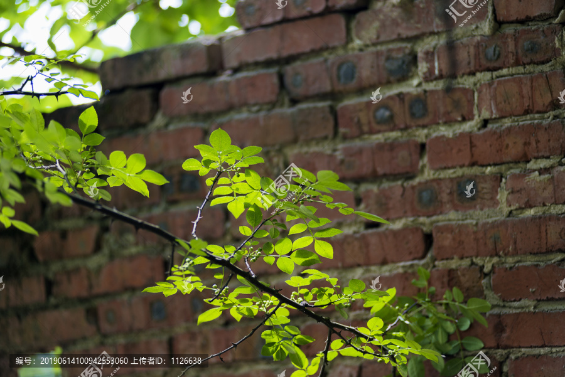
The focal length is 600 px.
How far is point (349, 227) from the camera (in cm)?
102.0
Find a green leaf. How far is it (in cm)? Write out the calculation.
Pixel: (371, 217)
Opposite edges: (353, 212), (390, 223)
Apparent span = sqrt((390 - 353)^2 + (223 - 212)^2) = 39 px
True span ≈ 4.6 cm
Depth = focal length * true span / apparent span = 600 * 4.6 / 39 = 70.8 cm
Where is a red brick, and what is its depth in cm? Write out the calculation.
Pixel: (491, 53)
Opposite edges: (420, 65), (555, 40)
Apparent span = sqrt((555 - 420)^2 + (65 - 40)^2) = 137 px
True span ≈ 22.1 cm
Depth = focal length * true span / apparent span = 600 * 22.1 / 137 = 96.8 cm
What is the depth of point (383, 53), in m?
1.020
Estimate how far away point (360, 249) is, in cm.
100.5
